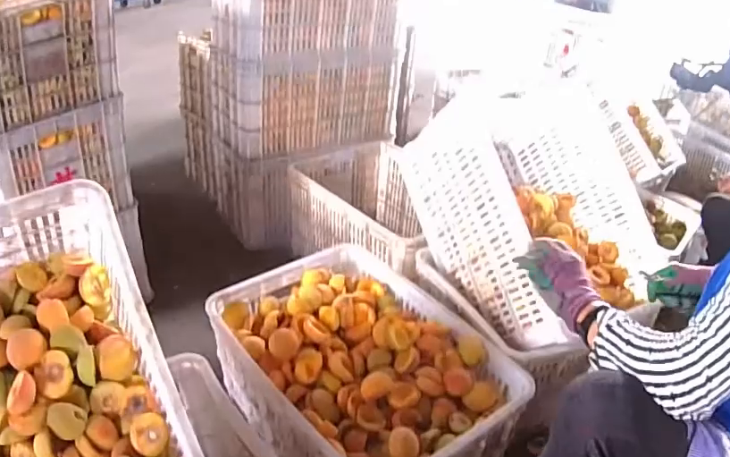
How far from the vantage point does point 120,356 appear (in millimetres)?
630

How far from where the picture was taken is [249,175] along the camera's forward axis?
1.542 metres

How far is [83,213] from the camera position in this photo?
0.688m

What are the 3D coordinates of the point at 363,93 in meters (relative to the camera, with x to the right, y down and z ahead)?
(-0.010, -0.387, 1.543)

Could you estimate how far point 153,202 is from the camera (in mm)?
2252

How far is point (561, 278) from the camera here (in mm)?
762

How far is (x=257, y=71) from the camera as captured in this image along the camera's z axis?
4.472ft

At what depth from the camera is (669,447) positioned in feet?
1.734

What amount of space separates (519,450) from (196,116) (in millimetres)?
1480

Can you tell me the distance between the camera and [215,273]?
1.514 m

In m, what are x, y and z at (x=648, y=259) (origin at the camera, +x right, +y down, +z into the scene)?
(0.600, 0.047, 1.059)

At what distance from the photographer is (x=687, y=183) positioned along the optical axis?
203.4 centimetres

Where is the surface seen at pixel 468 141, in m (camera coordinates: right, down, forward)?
(0.184, -0.162, 0.982)
